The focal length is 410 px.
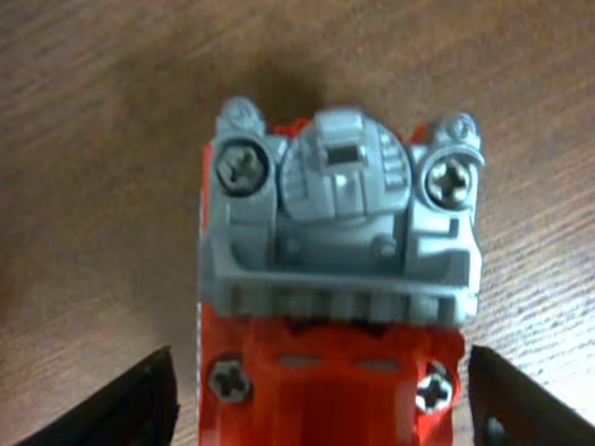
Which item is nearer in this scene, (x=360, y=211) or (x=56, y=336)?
(x=360, y=211)

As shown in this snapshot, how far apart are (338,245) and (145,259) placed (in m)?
0.084

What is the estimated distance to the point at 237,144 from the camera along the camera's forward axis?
81mm

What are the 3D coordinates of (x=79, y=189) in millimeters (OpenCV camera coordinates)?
(-73, -11, 140)

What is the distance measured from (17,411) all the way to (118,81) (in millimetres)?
121

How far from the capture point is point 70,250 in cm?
14.2

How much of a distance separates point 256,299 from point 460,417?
105 millimetres

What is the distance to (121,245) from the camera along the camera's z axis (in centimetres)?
14.1

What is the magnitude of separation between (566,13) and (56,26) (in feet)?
0.538

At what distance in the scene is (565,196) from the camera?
0.133 meters

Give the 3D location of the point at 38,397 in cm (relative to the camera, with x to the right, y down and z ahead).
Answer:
(-9.2, 6.2, 14.8)

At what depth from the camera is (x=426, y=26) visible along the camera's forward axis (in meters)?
0.130

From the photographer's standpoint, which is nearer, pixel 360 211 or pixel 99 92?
pixel 360 211

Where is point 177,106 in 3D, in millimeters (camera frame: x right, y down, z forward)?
(-39, -38, 136)

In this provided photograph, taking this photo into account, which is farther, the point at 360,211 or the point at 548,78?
the point at 548,78

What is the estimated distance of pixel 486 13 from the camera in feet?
0.422

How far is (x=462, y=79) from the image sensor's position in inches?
5.16

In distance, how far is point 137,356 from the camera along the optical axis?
0.145 metres

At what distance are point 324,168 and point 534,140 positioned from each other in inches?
3.63

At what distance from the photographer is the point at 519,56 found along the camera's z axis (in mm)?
129

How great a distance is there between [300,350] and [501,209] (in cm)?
9.2
